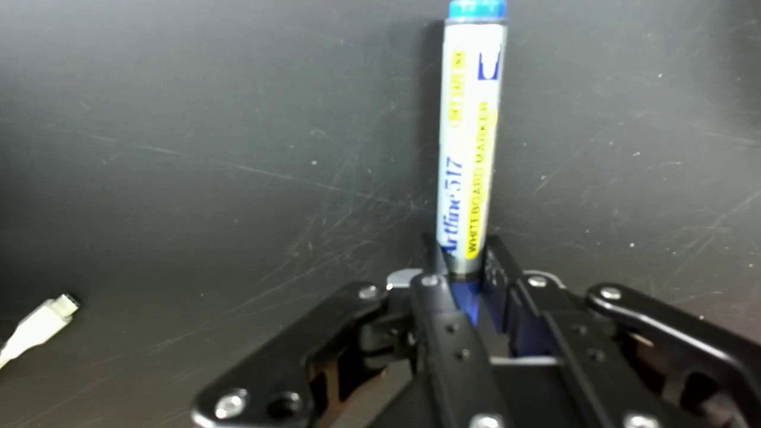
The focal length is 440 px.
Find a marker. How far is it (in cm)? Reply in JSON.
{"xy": [477, 21], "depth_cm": 12.5}
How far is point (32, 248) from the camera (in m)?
0.17
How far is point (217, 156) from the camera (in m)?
0.16
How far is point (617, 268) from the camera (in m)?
0.19
